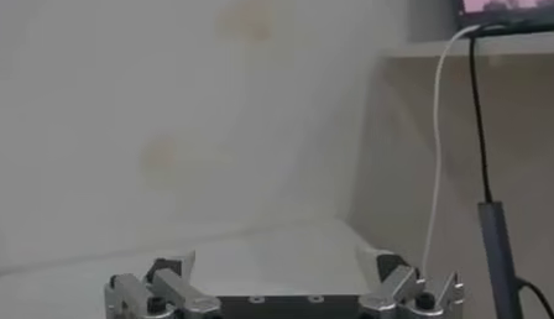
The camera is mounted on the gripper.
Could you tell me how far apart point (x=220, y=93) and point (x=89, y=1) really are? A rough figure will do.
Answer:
Taking depth into account, point (x=220, y=93) and point (x=89, y=1) are 205 mm apart.
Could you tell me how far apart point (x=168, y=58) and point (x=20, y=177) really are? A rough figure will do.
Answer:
Taking depth into account, point (x=168, y=58) and point (x=20, y=177) are 258 mm apart.
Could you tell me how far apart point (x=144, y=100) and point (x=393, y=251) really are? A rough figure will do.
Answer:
Taking depth into account, point (x=144, y=100) and point (x=393, y=251) are 481 mm apart.
